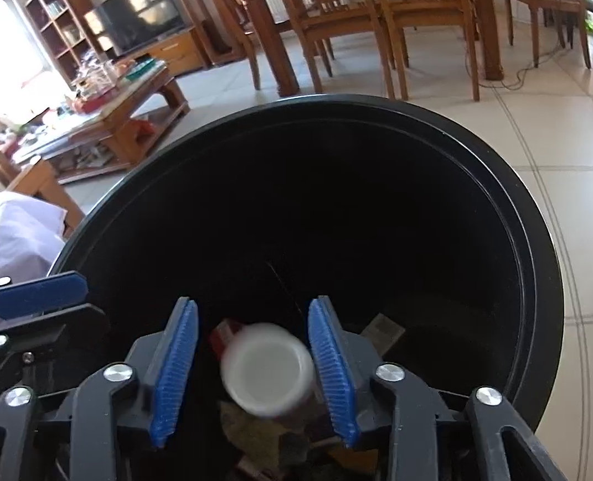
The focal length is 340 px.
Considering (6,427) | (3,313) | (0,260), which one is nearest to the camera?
(6,427)

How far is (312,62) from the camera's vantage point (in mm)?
1578

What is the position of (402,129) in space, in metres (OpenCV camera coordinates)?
(0.065, -0.065, 0.190)

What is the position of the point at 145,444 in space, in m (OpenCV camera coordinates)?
(-0.032, 0.047, 0.062)

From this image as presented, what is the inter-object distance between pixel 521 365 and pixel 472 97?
66.99 inches

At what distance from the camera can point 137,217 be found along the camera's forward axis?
0.240 meters

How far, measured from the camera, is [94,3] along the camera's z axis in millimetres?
2843

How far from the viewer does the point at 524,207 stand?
0.449ft

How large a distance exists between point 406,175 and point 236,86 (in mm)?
2464

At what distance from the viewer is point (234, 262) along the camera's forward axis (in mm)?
283

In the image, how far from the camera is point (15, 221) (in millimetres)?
331

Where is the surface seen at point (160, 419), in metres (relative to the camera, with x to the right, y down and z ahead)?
(-0.030, 0.043, 0.068)

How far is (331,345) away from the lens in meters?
0.096

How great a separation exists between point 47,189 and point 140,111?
54.48 inches

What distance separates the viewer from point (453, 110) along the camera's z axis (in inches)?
54.81

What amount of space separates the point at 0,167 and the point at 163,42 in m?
2.000

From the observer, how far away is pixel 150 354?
0.085 m

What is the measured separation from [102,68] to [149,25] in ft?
4.885

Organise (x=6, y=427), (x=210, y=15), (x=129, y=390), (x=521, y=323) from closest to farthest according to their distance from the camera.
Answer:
(x=6, y=427), (x=129, y=390), (x=521, y=323), (x=210, y=15)

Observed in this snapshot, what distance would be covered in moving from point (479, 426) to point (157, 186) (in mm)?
245

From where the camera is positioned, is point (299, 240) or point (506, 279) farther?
point (299, 240)

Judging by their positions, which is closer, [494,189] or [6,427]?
[6,427]

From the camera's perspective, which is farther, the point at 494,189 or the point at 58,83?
the point at 58,83
